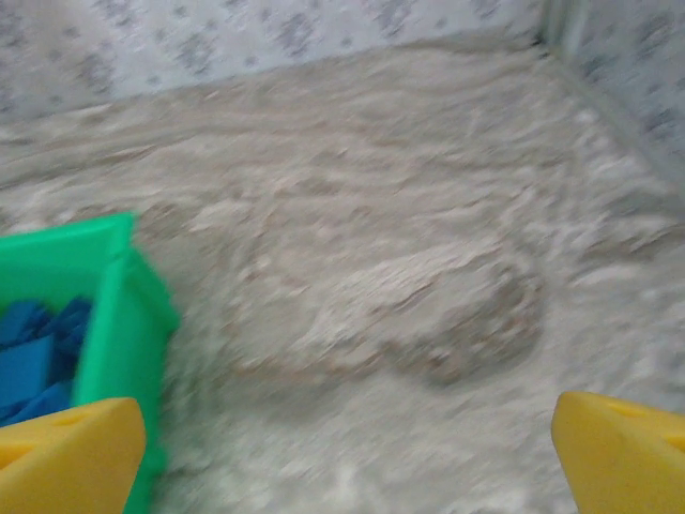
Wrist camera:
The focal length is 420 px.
[request] Is the green bin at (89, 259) rightward of where the gripper currently is?
Options: Yes | No
[reply] No
[request] How far from the camera would you say the green bin is?
Options: 0.25 m | 0.48 m | 0.13 m | 0.91 m
[reply] 0.25 m
